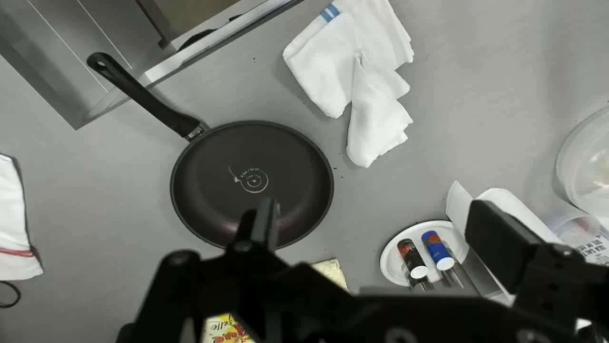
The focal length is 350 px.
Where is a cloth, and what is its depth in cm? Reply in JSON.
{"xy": [356, 30], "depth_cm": 57.6}
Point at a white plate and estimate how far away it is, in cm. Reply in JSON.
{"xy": [392, 262], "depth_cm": 87.4}
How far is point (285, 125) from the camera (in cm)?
63.4
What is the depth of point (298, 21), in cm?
57.4
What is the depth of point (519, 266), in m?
0.126
